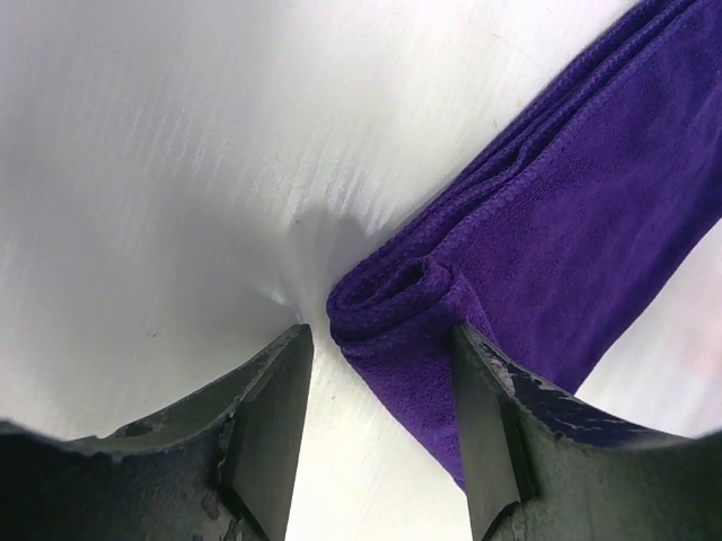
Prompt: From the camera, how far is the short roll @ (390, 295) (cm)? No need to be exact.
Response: Roughly 15 cm.

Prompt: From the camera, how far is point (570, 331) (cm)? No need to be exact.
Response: Roughly 23 cm.

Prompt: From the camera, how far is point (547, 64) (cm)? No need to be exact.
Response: Roughly 17 cm.

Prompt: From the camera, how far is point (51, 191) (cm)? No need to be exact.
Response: Roughly 10 cm.

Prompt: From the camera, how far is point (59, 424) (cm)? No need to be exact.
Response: Roughly 12 cm.

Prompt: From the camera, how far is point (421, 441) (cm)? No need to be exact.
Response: Roughly 18 cm.

